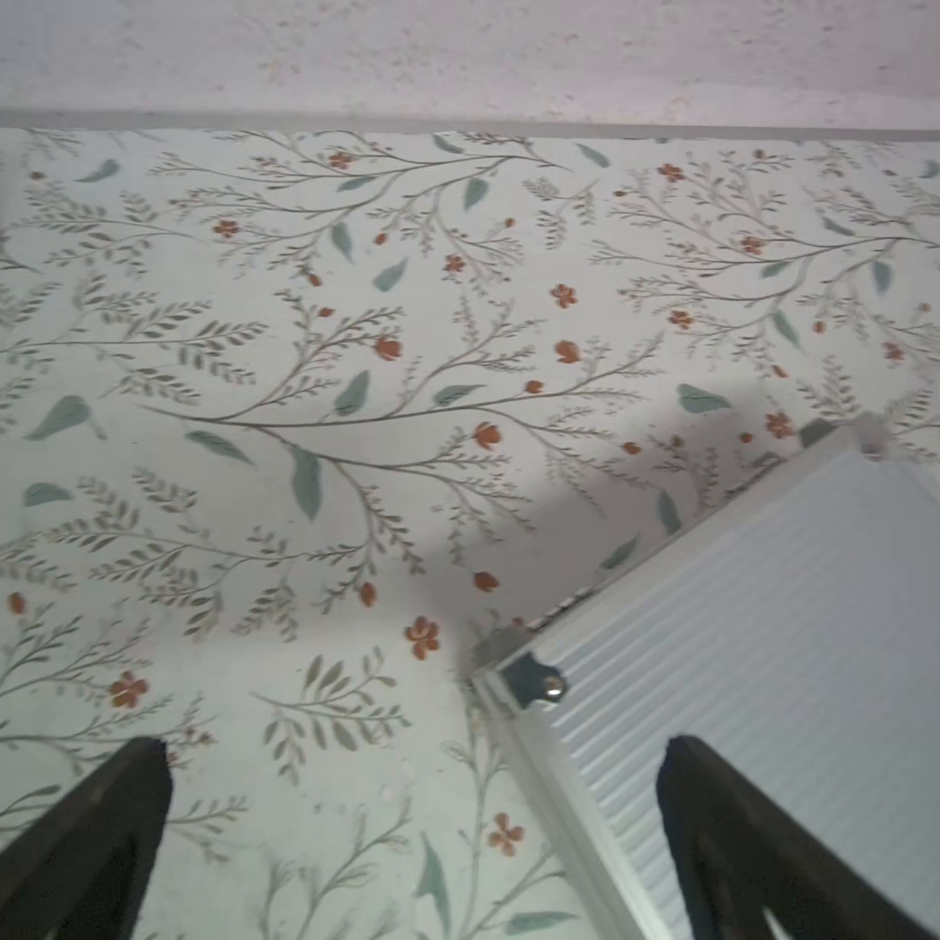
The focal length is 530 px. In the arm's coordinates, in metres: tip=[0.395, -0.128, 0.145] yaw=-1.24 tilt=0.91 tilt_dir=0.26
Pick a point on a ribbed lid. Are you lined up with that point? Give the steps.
Ribbed lid: pixel (886, 692)
Spot straight below the gripper: (402, 744)
Gap right in the picture ≈ 0.174 m
Gap up in the picture ≈ 0.016 m
Picture right, in the arm's axes = (cos(yaw), sin(yaw)) = (cos(-1.24), sin(-1.24)) = (0.325, -0.946)
Picture up, in the arm's axes = (-sin(yaw), cos(yaw)) = (0.946, 0.325)
Move = gap right × picture right + gap up × picture up = 0.174 × (0.325, -0.946) + 0.016 × (0.946, 0.325) = (0.072, -0.159) m
Target = tip + move = (0.395, -0.128) + (0.072, -0.159) = (0.467, -0.287) m
Length of the move = √(0.072² + (-0.159)²) = 0.175 m
Lined up (within 0.02 m)? 0.175 ≥ 0.02, so no
